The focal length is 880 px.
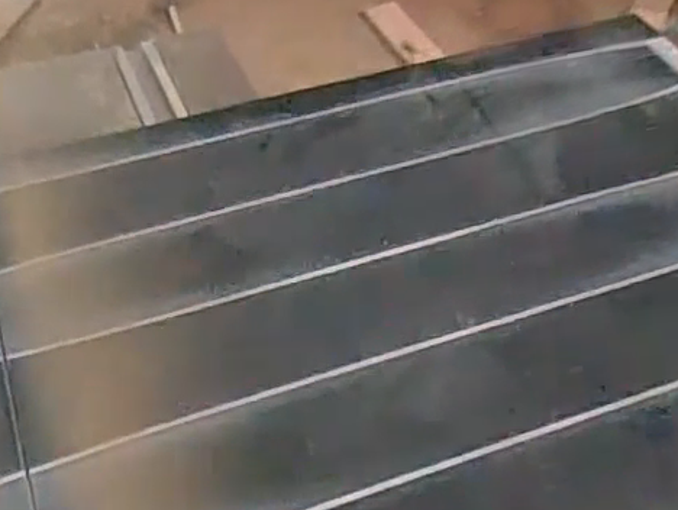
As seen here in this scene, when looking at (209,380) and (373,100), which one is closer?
(209,380)

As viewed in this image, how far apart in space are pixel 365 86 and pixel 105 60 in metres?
0.20

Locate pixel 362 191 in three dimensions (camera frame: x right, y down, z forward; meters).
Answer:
(0.015, -0.041, 0.578)

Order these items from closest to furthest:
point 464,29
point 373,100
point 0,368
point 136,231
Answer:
point 0,368
point 136,231
point 373,100
point 464,29

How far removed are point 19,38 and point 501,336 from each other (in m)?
0.88

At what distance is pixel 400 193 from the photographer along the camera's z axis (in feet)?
1.91

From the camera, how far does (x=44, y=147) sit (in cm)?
59.3

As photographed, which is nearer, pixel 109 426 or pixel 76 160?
pixel 109 426

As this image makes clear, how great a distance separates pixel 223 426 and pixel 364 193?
0.19 meters

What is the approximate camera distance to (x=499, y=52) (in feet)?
2.42

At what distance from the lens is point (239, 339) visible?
0.51 meters

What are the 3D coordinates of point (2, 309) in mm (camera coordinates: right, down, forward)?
(-192, 31, 488)

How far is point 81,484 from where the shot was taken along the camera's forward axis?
42.5 cm

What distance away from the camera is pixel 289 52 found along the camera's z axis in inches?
45.82

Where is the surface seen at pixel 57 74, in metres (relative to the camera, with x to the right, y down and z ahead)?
(-0.213, -0.137, 0.645)

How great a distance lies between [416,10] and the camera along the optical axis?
47.70 inches

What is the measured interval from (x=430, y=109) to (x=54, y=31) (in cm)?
72.5

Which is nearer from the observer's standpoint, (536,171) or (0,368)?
(0,368)

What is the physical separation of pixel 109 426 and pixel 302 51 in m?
0.79

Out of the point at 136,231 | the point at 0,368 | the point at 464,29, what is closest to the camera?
the point at 0,368

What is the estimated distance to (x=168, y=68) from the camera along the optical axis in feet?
2.21

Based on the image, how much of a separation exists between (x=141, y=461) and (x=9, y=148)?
0.26 metres

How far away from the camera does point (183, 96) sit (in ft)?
2.11
